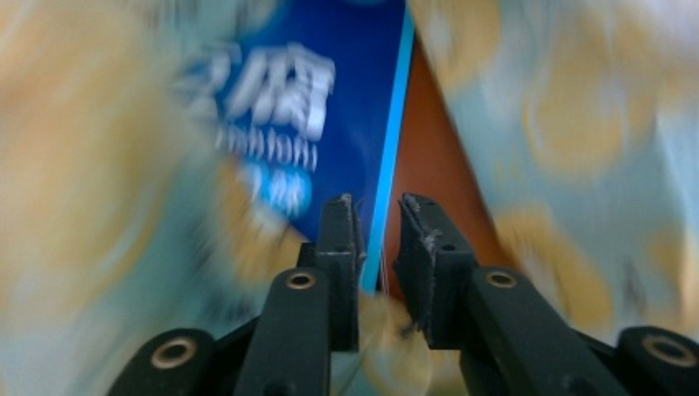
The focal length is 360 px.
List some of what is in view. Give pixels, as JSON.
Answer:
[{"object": "packet", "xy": [330, 124]}]

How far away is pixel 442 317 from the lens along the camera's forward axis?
7.7cm

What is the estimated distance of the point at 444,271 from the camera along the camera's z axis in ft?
0.245
